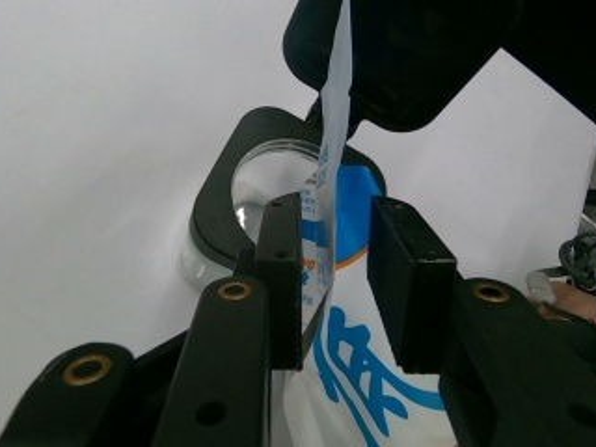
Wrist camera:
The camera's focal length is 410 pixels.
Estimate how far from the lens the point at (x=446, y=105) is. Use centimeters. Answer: 16.8 centimetres
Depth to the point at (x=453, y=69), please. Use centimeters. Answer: 15.5 centimetres
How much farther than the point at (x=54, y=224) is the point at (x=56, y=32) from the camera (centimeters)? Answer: 3.7 centimetres
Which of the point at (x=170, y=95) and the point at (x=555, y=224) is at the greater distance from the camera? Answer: The point at (x=555, y=224)
